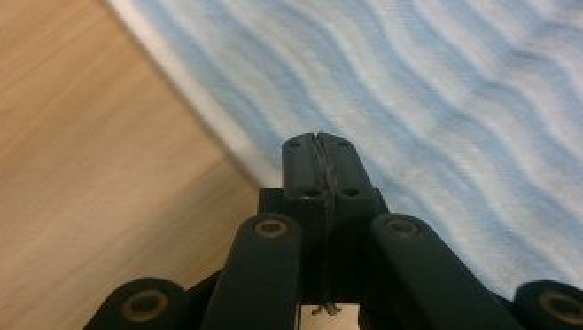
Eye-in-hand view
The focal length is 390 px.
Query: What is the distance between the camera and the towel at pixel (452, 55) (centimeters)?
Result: Around 15.4 cm.
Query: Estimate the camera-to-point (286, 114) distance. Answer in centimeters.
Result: Around 14.6 cm.
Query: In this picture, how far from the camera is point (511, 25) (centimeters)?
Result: Around 15.8 cm.
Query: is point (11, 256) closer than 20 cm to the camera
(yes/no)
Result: Yes.
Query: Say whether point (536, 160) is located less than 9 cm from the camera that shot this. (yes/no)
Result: No.
